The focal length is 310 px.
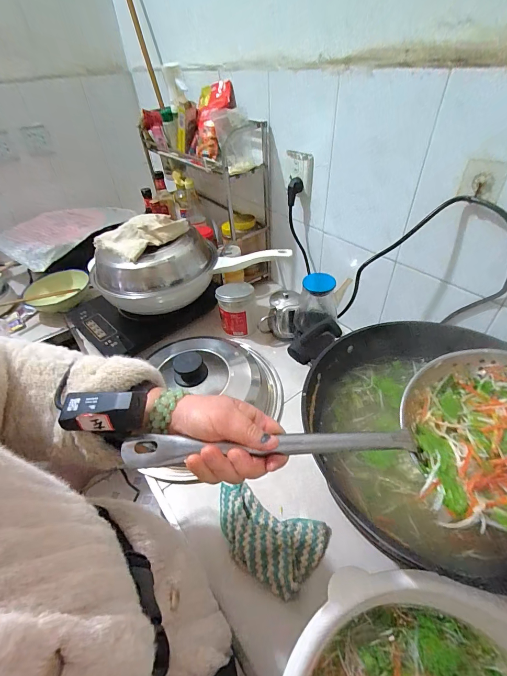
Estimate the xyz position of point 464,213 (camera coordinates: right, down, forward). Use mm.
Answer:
(329, -193, 492)

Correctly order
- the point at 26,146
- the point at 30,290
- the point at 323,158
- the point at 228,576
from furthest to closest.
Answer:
1. the point at 26,146
2. the point at 30,290
3. the point at 323,158
4. the point at 228,576

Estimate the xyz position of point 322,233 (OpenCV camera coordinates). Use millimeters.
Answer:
(168, -255, 775)

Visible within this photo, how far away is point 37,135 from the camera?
112.7 cm

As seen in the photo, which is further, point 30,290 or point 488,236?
point 30,290

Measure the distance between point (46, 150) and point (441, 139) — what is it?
1.29m

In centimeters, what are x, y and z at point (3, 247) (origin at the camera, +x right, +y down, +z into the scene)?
(-79.8, -28.7, 99.7)

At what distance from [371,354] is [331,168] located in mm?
426

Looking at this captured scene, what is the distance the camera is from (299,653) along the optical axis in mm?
305

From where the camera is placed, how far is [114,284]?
0.77m

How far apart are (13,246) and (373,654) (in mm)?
1283

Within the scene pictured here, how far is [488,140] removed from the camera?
0.44 metres

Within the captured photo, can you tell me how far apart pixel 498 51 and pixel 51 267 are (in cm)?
115.9

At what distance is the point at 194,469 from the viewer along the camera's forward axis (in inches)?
10.68

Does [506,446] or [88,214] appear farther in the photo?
[88,214]

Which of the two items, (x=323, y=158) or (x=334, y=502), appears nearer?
(x=334, y=502)

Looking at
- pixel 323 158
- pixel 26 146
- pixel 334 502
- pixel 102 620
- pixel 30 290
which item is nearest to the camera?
pixel 102 620

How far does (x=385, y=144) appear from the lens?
0.57 m

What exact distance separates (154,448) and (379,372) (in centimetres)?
42.0

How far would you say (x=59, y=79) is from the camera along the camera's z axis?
3.428 feet

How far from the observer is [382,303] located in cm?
74.5

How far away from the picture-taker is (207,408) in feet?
0.94

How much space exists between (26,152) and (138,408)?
1.35 meters
